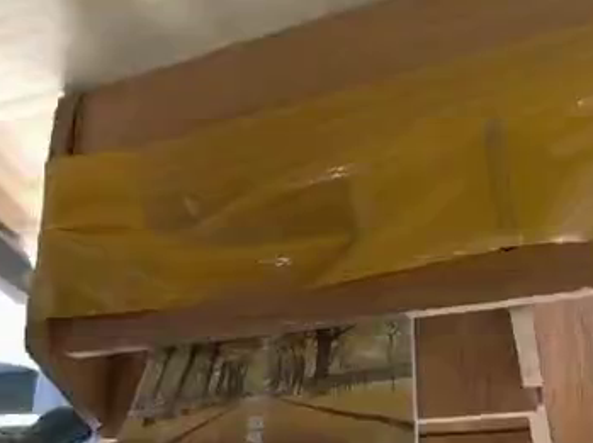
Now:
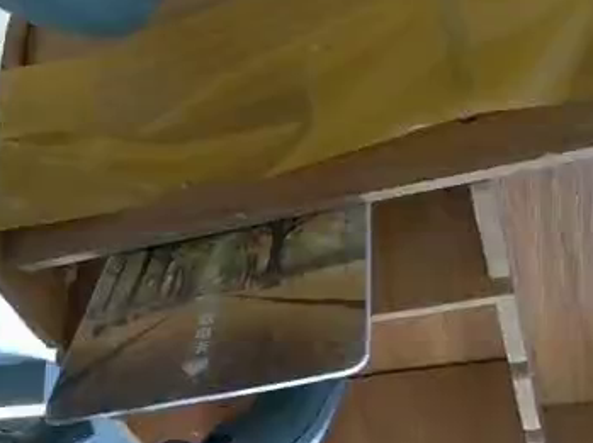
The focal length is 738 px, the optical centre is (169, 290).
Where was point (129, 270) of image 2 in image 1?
[177, 360]
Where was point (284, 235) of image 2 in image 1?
[330, 340]
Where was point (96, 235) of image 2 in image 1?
[144, 329]
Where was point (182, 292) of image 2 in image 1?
[230, 391]
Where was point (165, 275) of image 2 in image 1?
[213, 370]
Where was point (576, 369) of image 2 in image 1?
[590, 440]
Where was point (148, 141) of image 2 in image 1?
[197, 241]
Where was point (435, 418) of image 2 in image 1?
out of view
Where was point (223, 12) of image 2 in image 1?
[270, 119]
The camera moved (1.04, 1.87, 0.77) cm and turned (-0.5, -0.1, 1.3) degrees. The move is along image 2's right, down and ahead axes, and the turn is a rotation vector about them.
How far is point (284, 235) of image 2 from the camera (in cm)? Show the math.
Same point in image 1: (330, 340)
Lens distortion: small
Corrected for the turn = (330, 340) rotated by (0.5, 0.1, -1.3) degrees = (332, 330)
Disparity in y = 330 - 235 = 95 px
Pixels from centre = 330 - 290 = 40 px
Depth = (focal length * move down - pixels from centre * move ahead) / disparity = (738 * 1.87 - 40 * 0.77) / 95 = (1380.06 - 30.8) / 95 = 1349.26 / 95 = 14.2 cm
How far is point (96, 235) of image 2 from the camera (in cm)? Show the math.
Same point in image 1: (144, 329)
Lens distortion: small
Corrected for the turn = (144, 329) rotated by (0.5, 0.1, -1.3) degrees = (146, 323)
Disparity in y = 323 - 235 = 88 px
Pixels from centre = 323 - 290 = 33 px
Depth = (focal length * move down - pixels from centre * move ahead) / disparity = (738 * 1.87 - 33 * 0.77) / 88 = (1380.06 - 25.41) / 88 = 1354.65 / 88 = 15.4 cm
